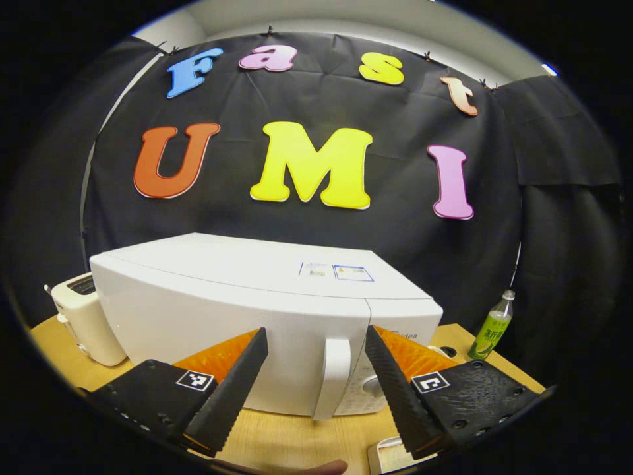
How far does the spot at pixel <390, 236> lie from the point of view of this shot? 61.9 cm
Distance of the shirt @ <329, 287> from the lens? No shirt in view, so I can't say.
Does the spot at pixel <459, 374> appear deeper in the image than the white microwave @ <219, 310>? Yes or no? No
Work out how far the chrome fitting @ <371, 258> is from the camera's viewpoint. The camera can't see the chrome fitting from here.
